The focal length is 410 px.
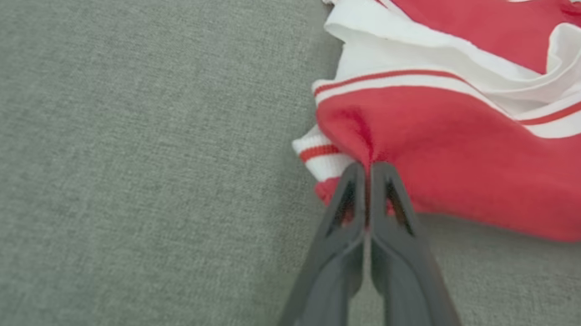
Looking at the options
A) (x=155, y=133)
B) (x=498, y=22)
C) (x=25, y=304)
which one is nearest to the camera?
(x=25, y=304)

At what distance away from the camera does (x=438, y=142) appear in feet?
0.434

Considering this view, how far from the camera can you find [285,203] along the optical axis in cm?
14.0

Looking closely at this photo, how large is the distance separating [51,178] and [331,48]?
0.122 meters

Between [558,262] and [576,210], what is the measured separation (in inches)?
0.81

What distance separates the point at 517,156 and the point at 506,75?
0.050 meters

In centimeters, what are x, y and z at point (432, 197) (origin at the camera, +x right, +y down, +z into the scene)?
(4.6, 1.2, 12.9)

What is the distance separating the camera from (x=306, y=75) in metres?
0.176

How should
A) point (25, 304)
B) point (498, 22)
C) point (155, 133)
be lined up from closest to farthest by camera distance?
1. point (25, 304)
2. point (155, 133)
3. point (498, 22)

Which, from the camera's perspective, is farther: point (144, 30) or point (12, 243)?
point (144, 30)

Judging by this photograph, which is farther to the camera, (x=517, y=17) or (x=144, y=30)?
(x=517, y=17)

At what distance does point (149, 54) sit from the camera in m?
0.170

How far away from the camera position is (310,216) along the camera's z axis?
5.45 inches

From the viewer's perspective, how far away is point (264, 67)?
0.175 meters

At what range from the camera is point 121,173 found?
138 mm

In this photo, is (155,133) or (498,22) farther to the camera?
(498,22)

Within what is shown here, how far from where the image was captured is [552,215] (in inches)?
5.34

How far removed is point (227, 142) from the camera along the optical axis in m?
0.150

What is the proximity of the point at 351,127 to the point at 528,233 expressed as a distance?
0.079 meters

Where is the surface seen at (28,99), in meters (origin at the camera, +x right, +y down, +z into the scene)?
(-0.088, -0.022, 0.149)

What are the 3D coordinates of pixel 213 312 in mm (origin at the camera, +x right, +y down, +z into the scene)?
(-21, 41, 120)

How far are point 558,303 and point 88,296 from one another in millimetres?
146

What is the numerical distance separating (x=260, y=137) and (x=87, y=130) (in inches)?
2.21
